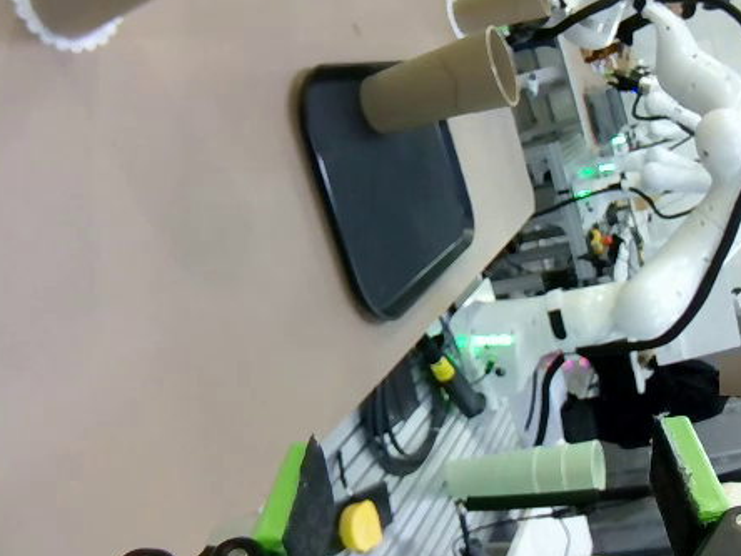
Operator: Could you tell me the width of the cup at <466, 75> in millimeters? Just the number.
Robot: 72
